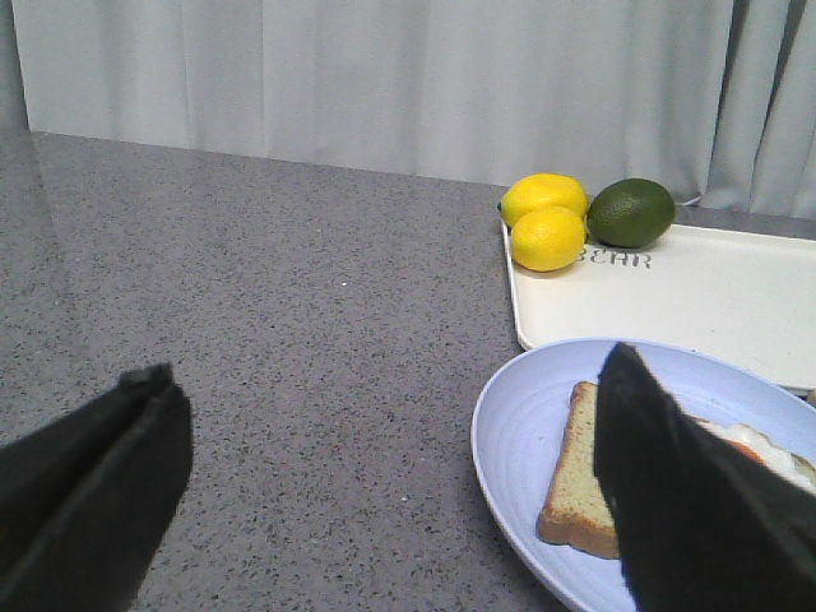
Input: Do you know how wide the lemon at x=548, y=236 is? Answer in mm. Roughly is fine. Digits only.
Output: 64
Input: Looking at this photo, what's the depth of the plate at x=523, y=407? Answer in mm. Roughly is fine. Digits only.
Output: 385
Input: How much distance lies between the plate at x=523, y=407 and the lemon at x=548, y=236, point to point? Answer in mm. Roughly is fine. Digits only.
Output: 196
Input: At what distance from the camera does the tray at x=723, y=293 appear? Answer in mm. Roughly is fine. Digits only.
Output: 559
